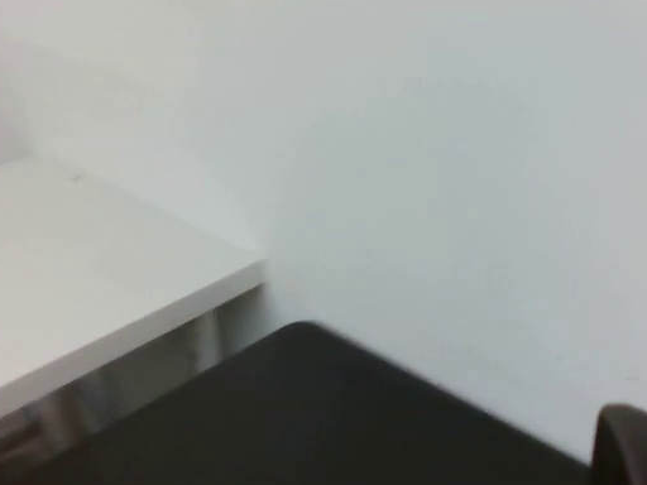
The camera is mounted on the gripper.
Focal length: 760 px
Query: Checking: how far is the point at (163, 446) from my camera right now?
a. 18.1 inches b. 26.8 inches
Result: b
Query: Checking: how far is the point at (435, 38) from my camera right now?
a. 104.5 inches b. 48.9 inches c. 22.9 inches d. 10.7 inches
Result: c
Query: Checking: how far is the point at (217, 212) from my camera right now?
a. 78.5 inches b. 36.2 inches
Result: b
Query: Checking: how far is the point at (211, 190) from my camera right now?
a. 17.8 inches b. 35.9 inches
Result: b
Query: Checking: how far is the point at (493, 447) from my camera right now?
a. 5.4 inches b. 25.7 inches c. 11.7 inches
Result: b
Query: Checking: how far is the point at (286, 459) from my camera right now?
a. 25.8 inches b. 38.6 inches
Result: a
